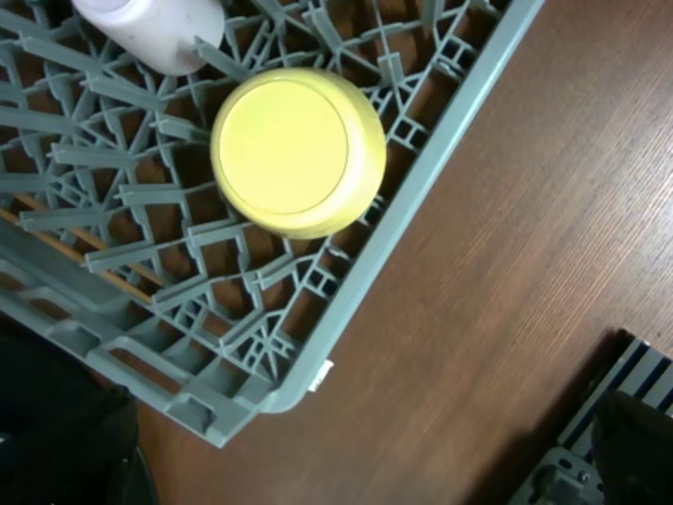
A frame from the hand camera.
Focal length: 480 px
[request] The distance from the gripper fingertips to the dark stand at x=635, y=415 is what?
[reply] About 4.9 centimetres.
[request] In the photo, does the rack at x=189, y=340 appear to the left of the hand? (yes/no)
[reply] Yes.
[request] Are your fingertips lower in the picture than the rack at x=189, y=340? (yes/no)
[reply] Yes.
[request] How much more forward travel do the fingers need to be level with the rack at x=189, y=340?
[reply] About 25.2 centimetres.
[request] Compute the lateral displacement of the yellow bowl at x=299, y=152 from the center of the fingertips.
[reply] Left 4.0 centimetres.
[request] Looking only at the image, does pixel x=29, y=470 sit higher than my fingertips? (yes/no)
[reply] No.
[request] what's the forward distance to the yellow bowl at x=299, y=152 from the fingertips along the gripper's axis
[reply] About 21.8 centimetres.
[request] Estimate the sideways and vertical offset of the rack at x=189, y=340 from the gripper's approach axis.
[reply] Left 14.5 centimetres; down 17.2 centimetres.
